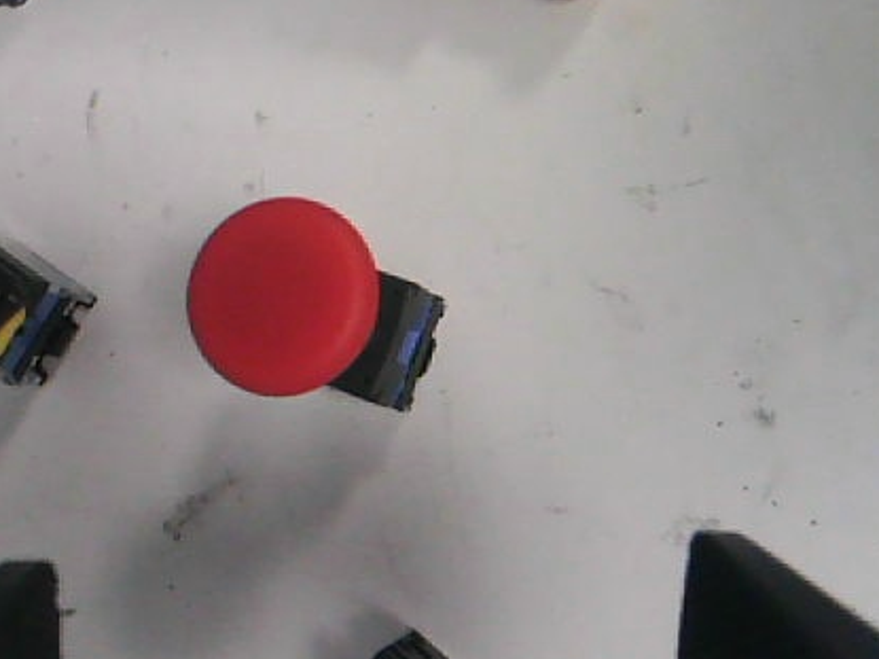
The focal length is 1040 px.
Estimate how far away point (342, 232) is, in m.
0.194
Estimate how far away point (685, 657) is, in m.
0.105
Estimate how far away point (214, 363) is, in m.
0.194
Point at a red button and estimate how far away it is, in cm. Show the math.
Position in the image: (282, 297)
Opposite edges: (283, 198), (283, 395)
Size in pixels = 395 - 198 = 197 px
True size ≈ 3.7 cm
Distance from the camera = focal length * true size / size in pixels = 1040 * 3.7 / 197 = 19.5 cm
